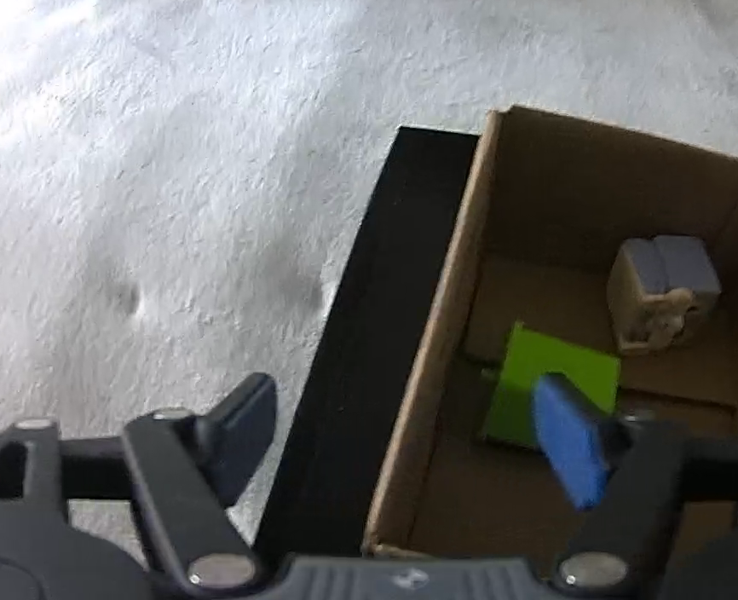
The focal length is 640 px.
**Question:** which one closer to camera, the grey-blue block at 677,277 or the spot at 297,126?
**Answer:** the grey-blue block at 677,277

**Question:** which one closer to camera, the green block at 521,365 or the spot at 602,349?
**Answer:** the green block at 521,365

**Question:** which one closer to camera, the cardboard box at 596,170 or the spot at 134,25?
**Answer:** the cardboard box at 596,170

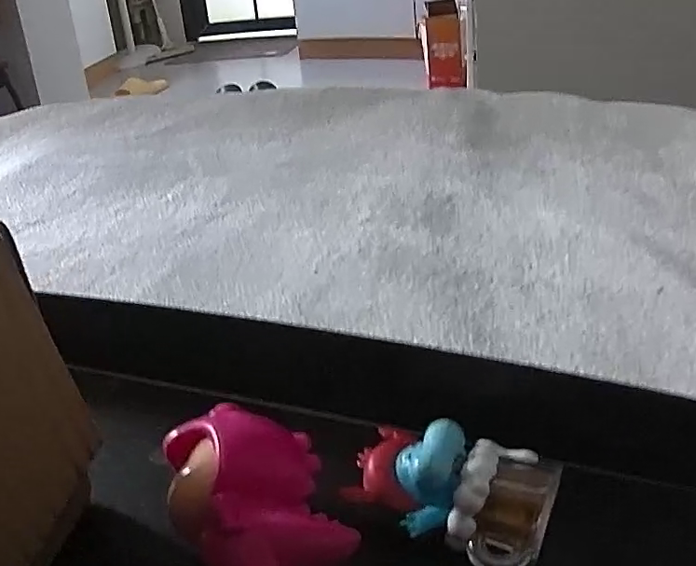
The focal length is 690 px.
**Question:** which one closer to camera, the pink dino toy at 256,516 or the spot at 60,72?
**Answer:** the pink dino toy at 256,516

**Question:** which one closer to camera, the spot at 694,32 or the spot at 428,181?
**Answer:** the spot at 428,181

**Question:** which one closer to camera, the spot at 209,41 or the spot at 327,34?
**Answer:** the spot at 327,34

